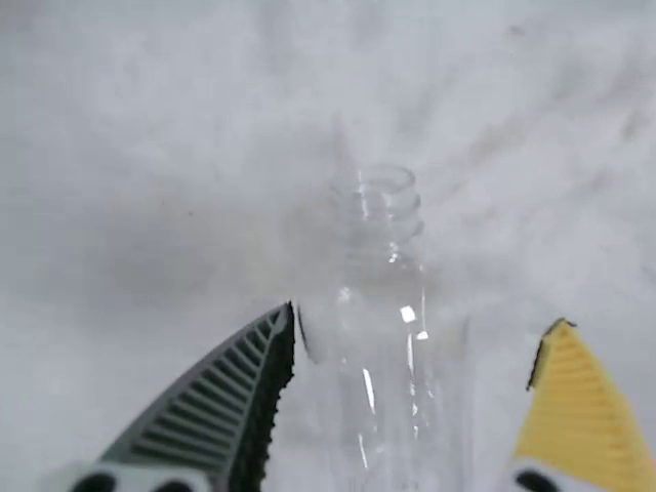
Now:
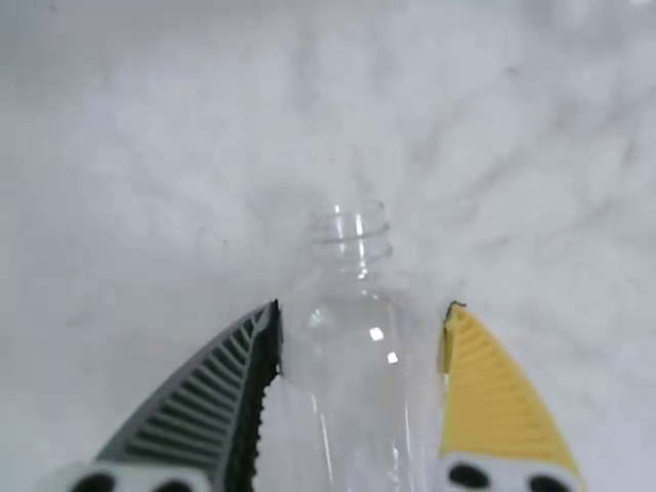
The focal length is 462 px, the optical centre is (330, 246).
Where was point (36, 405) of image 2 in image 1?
[6, 369]
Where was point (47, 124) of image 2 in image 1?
out of view
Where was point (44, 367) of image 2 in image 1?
[7, 335]
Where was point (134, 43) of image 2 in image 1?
out of view
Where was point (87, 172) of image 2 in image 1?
[18, 136]
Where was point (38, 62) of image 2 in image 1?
out of view
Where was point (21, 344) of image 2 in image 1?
out of view
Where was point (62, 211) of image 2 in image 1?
out of view
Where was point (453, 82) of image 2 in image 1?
[445, 37]
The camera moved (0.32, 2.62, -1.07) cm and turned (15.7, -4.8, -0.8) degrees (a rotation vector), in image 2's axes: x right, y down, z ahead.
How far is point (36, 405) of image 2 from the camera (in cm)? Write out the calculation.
Match in image 1: (6, 369)
Lens distortion: small
Corrected for the turn = (6, 369) rotated by (-15.7, 4.8, 0.8) degrees = (25, 502)
Parallax in y = 502 - 405 = 97 px
Pixels from centre = 502 - 246 = 256 px
Depth = (focal length * move down - pixels from centre * move ahead) / parallax = (462 * 2.62 - 256 * (-1.07)) / 97 = (1210.44 - (-273.92)) / 97 = 1484.36 / 97 = 15.3 cm
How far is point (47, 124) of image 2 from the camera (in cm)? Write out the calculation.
Match in image 1: out of view, so can't triangulate
Estimated depth: about 13.4 cm
